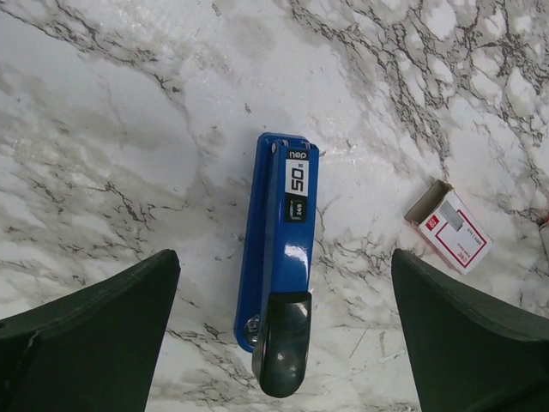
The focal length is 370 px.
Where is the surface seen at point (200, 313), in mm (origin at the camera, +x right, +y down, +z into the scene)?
(-49, 72, 251)

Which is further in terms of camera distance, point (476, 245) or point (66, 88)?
point (476, 245)

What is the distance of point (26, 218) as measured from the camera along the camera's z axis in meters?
0.210

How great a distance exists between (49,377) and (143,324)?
0.141 ft

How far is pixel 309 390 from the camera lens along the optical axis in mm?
294

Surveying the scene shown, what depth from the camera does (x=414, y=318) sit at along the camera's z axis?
0.381 ft

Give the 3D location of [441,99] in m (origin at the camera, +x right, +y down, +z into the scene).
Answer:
(0.116, -0.073, 0.249)

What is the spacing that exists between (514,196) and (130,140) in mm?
289

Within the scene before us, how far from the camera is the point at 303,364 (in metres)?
0.211

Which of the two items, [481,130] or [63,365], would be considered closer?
[63,365]

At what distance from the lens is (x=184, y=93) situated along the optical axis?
0.210 metres

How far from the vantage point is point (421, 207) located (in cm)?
26.5

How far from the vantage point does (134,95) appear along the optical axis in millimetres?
205

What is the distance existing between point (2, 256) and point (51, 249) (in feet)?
0.077

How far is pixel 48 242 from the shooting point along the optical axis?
0.216 meters

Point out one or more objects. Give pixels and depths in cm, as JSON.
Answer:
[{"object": "blue stapler", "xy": [283, 249], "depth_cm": 20.3}]

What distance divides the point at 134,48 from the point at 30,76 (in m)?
0.051
